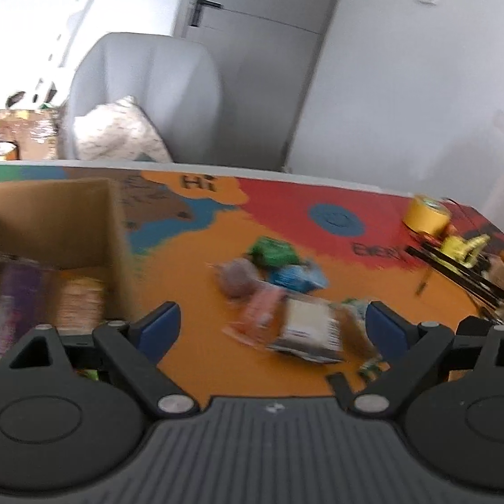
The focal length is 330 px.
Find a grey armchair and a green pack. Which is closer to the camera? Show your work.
Grey armchair: at (144, 102), depth ≈ 94.5 cm
Green pack: at (274, 252), depth ≈ 35.4 cm
Comparison: 35.4 < 94.5
Answer: green pack
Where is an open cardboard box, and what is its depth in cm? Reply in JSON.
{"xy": [32, 214], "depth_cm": 23.5}
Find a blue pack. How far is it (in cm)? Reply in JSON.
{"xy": [296, 276], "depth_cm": 34.1}
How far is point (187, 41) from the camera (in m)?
0.933
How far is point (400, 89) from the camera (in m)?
1.192
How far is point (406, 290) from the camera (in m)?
0.418
